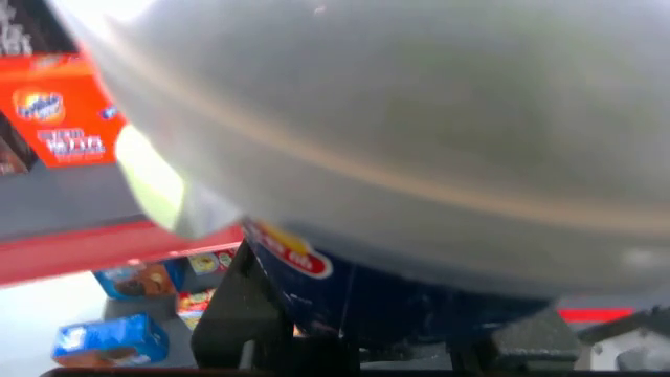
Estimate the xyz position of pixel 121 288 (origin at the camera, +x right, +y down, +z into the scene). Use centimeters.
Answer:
(-38.1, 16.9, 61.6)

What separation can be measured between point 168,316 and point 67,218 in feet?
1.289

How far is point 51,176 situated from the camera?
33.2 cm

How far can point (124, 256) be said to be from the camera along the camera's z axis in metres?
0.306

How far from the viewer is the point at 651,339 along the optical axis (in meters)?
0.349

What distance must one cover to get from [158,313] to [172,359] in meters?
0.086

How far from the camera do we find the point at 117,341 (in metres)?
0.528

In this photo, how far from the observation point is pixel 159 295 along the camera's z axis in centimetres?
64.4

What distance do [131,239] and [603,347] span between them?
1.593ft

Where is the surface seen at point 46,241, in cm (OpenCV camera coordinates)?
(-24.2, 4.0, 28.9)

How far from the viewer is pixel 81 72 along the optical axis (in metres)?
0.281

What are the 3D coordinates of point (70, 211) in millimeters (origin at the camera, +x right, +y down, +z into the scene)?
(-234, 15, 304)

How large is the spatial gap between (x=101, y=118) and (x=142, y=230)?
0.110 m

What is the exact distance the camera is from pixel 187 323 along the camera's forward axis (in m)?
0.593

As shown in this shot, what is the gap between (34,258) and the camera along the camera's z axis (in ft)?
0.953

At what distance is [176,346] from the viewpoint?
60.4cm

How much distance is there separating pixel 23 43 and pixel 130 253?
292mm

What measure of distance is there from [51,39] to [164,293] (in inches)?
17.20
